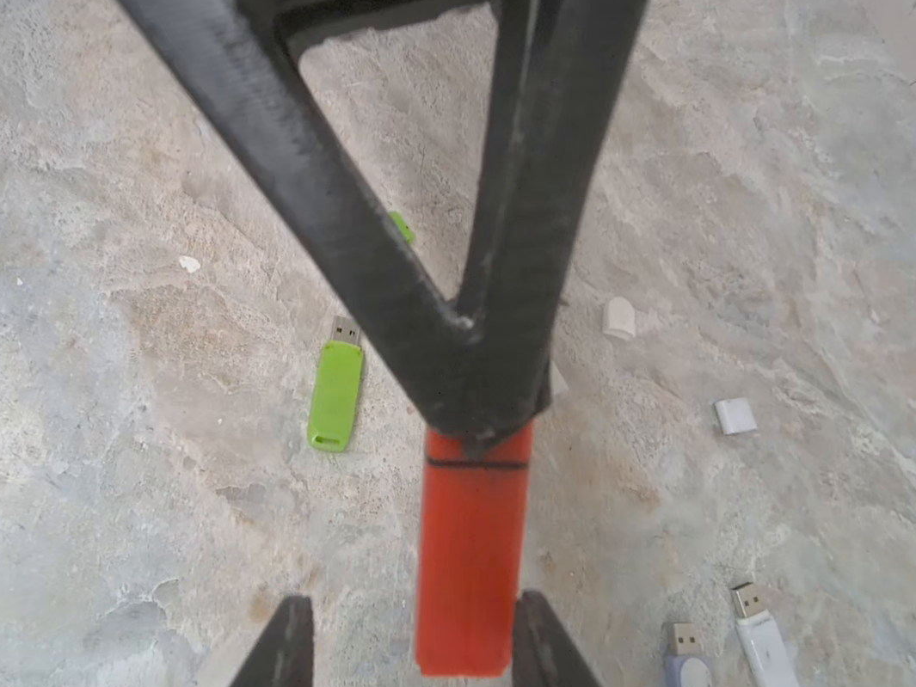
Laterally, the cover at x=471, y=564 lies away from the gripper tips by 0.9cm to the right.
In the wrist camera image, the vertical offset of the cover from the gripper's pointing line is 0.7cm up.
